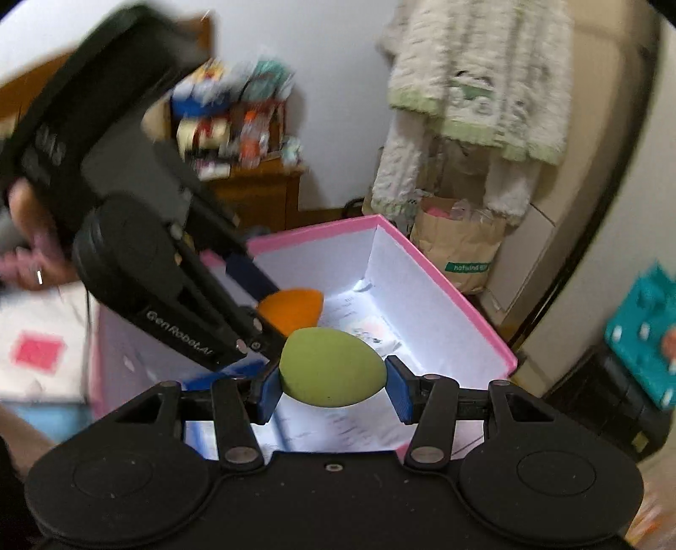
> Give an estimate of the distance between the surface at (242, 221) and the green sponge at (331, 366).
Just about 1015 mm.
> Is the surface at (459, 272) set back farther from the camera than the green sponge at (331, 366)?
yes
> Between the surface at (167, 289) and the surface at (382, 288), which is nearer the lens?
The surface at (167, 289) sits closer.
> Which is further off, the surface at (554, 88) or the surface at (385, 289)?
The surface at (554, 88).
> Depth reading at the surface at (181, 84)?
Around 739 mm.
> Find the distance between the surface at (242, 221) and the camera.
1053 mm or so.
